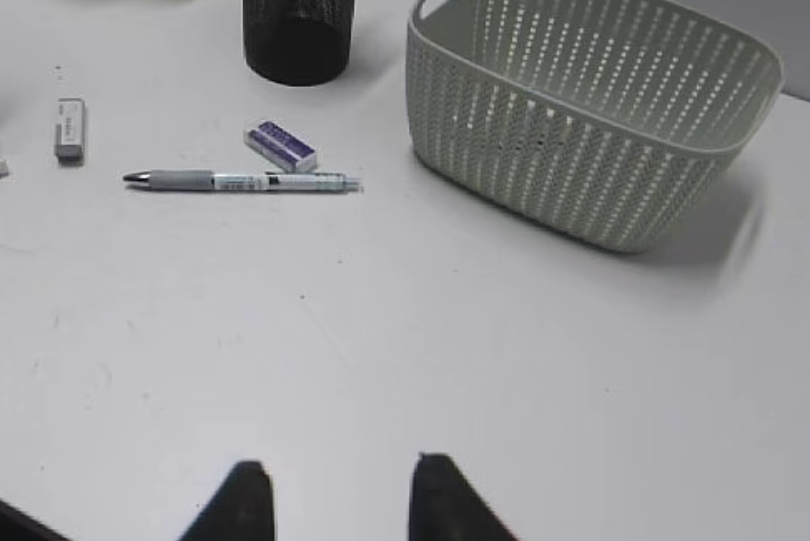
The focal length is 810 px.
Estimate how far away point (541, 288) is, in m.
0.47
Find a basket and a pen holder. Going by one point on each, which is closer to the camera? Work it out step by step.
Basket: pixel (563, 137), depth ≈ 44.7 cm
Pen holder: pixel (296, 24), depth ≈ 54.3 cm
Comparison: 44.7 < 54.3
Answer: basket
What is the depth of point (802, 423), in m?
0.42
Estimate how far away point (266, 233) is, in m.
0.48
